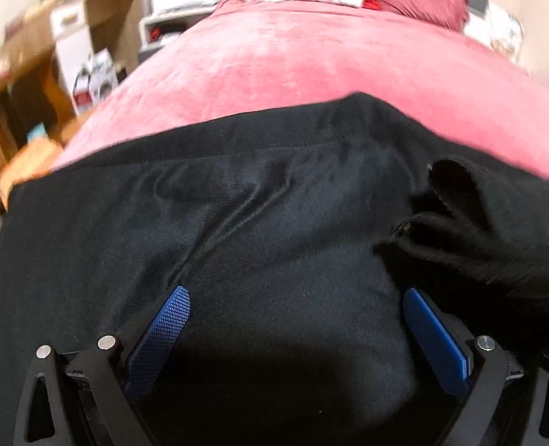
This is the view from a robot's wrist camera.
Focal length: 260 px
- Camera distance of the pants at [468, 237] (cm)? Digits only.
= 8.2
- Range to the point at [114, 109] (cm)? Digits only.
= 26.5
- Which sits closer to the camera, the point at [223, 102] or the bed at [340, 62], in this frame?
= point at [223, 102]
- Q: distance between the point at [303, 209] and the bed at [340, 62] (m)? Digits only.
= 0.278
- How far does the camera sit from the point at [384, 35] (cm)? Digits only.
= 47.1
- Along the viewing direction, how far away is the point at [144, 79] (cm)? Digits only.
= 31.0
